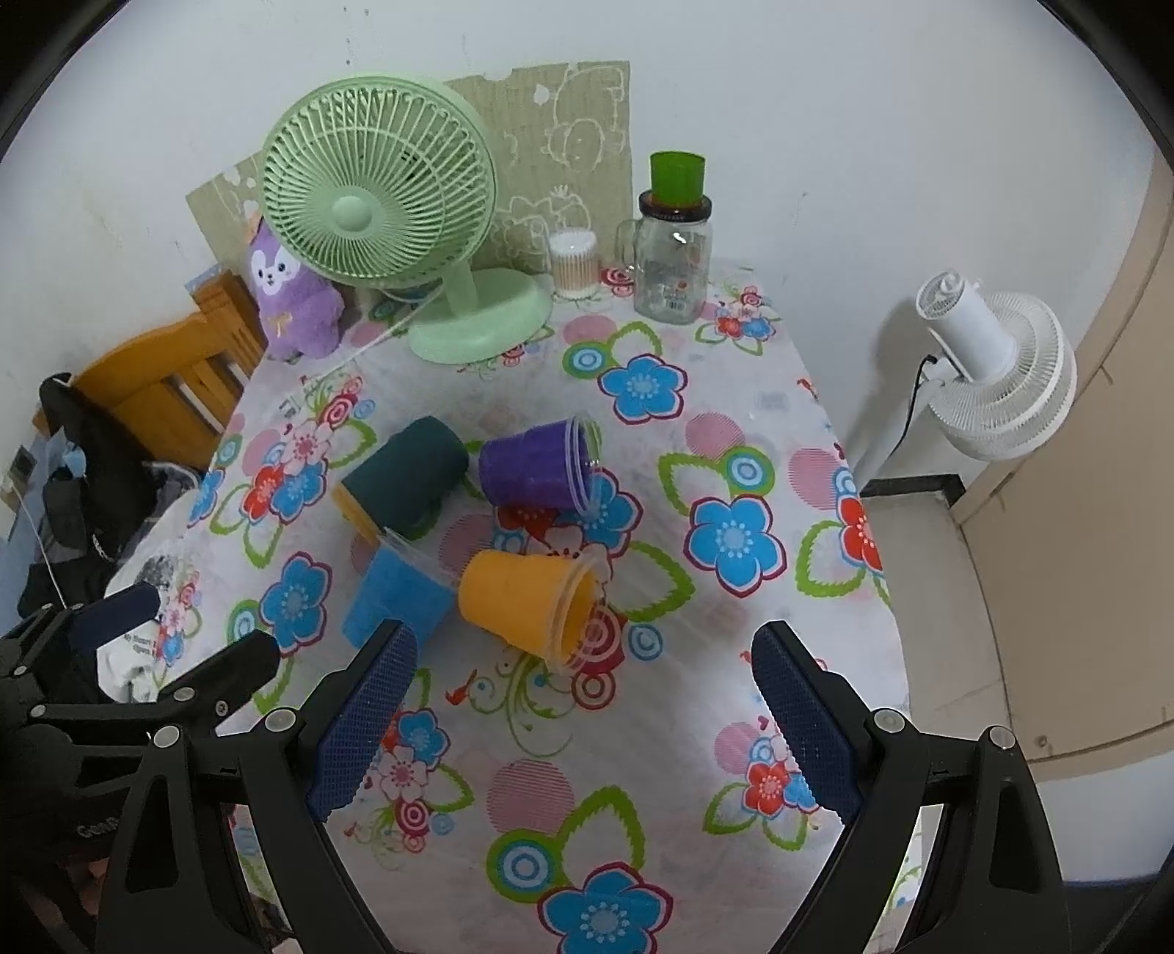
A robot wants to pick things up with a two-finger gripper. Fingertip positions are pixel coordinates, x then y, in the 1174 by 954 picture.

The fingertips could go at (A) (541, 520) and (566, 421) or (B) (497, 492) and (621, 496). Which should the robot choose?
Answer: A

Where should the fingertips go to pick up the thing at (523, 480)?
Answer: [[475, 467], [591, 472]]

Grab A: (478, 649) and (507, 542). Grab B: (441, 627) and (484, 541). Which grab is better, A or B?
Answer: A

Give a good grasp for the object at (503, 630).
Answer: [[497, 656], [562, 546]]

